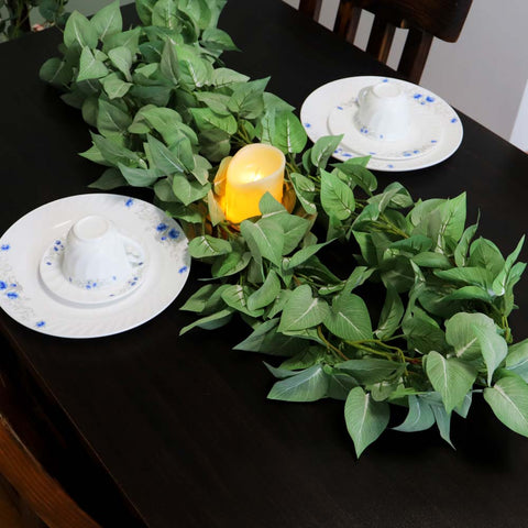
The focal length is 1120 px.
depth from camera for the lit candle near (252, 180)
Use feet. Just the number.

5

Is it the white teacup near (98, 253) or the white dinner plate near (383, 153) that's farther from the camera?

white dinner plate

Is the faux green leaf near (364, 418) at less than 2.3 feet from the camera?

No.

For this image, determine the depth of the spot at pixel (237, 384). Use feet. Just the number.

5

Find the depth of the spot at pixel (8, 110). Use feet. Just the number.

6

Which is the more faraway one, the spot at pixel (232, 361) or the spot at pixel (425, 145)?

spot at pixel (425, 145)

